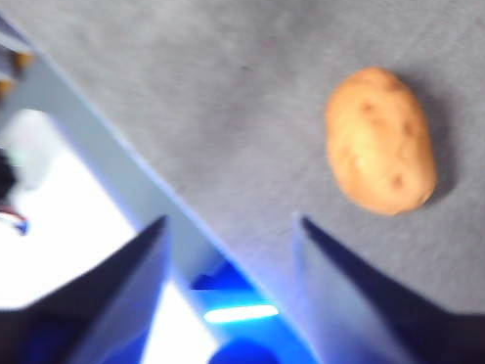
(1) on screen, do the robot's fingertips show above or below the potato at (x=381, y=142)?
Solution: The robot's fingertips appear below the potato at (x=381, y=142) in the photo.
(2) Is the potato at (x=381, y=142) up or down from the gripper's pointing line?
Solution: You'd move down.
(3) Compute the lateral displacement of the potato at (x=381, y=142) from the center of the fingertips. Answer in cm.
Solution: Around 8.6 centimeters to the right.
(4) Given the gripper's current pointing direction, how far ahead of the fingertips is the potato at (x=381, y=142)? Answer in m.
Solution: Close to 0.129 meters.
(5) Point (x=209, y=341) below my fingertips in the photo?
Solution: Yes.
